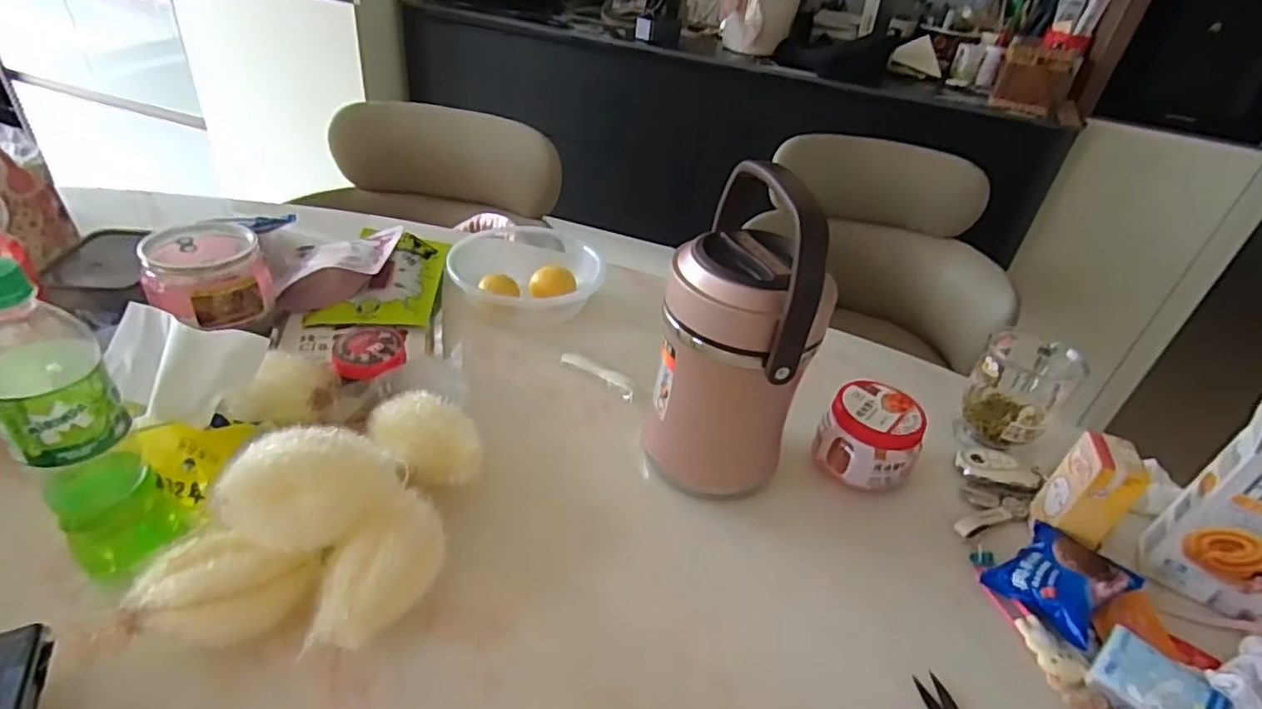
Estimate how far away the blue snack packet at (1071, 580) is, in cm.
52.7
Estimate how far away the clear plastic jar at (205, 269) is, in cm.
64.8
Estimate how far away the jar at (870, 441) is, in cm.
62.5
